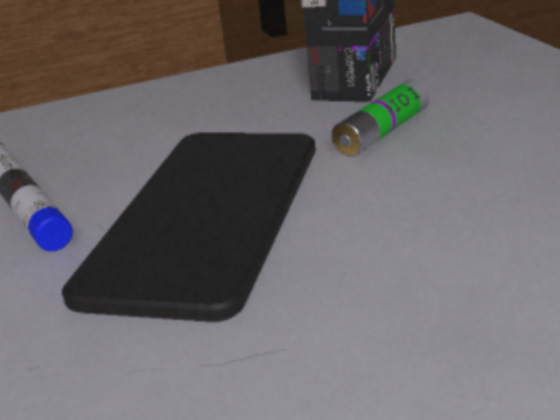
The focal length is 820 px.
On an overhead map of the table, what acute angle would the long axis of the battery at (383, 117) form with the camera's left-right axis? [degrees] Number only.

51

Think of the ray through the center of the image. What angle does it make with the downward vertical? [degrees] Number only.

61

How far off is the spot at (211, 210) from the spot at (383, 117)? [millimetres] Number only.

108

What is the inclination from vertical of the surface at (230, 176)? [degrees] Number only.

90

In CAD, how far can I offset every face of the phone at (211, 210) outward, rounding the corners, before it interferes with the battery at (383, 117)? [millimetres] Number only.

9

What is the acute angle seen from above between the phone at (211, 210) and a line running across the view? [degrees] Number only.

76

